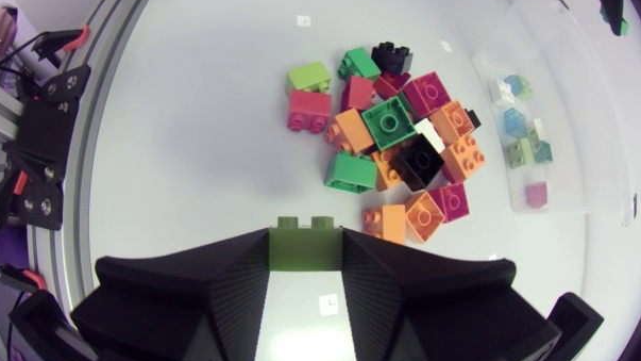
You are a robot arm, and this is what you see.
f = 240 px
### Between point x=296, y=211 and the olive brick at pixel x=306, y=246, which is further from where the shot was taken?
point x=296, y=211

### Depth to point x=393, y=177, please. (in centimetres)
18.7 centimetres

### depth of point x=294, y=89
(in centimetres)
17.4 centimetres

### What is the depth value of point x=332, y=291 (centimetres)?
18.2 centimetres

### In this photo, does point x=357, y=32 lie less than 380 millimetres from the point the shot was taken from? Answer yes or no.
yes

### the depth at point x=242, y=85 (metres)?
0.200 metres

